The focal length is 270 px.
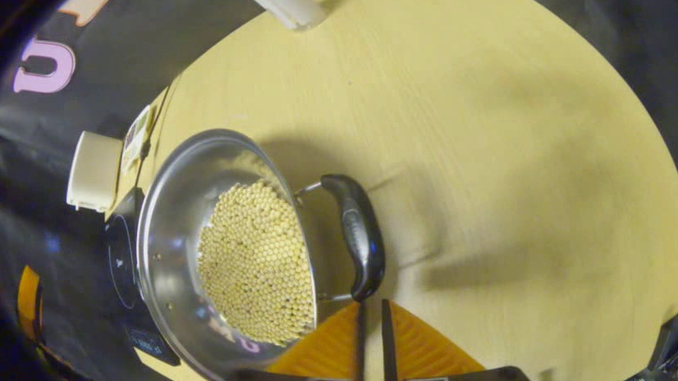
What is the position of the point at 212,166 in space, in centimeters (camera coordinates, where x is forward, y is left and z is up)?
(26.5, 14.0, 3.0)

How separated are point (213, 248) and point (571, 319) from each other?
0.377 m

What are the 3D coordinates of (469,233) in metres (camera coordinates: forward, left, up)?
(0.176, -0.096, -0.036)

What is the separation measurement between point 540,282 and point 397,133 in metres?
0.182

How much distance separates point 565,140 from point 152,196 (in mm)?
421

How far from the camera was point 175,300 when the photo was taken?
0.262m

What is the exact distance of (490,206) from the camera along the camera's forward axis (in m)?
0.172

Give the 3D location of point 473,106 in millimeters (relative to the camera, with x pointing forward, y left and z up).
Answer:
(191, -111, 83)

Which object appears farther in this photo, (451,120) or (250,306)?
(250,306)

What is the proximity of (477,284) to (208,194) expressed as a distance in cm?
30.0

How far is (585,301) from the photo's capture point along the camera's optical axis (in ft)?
0.382

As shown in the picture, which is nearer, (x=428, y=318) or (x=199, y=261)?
(x=428, y=318)

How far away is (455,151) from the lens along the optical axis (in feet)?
0.630

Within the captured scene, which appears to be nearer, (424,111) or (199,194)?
(424,111)

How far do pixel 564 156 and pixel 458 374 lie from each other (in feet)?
0.629

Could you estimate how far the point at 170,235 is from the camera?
283 mm

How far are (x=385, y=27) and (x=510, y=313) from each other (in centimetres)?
35.2

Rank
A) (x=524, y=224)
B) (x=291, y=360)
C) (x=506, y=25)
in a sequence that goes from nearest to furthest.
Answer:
(x=291, y=360), (x=524, y=224), (x=506, y=25)

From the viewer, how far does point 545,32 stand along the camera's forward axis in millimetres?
161

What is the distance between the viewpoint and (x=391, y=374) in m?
0.072

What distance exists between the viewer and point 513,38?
0.586ft

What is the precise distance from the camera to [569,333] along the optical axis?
0.379ft

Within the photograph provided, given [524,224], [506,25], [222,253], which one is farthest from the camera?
[222,253]
